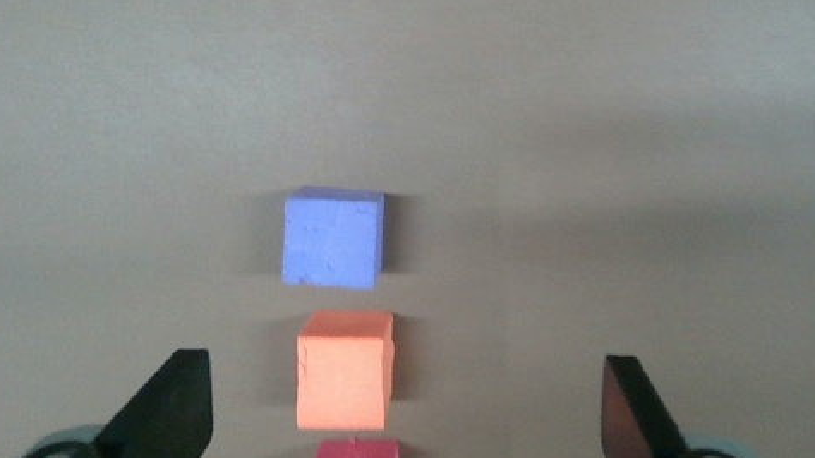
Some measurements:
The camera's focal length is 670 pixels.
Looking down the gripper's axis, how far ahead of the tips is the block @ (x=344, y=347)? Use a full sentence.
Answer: The block @ (x=344, y=347) lies ahead of the gripper tips, along the gripper axis, by 27.5 cm.
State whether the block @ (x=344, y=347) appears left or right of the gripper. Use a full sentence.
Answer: The block @ (x=344, y=347) is positioned to the gripper's left.
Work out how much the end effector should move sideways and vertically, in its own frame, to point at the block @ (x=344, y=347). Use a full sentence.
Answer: In gripper coordinates, pointing the fingers straight at the block @ (x=344, y=347) calls for a shift of 6.1 cm to the left and 10.1 cm down.
